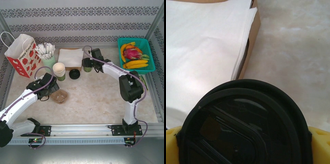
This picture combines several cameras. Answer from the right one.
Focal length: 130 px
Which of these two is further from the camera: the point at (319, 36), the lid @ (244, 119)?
point at (319, 36)

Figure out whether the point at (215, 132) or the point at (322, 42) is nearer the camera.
point at (215, 132)

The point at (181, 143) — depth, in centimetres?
8.1

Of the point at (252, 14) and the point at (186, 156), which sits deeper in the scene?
point at (252, 14)

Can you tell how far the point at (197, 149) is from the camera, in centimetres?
8.2

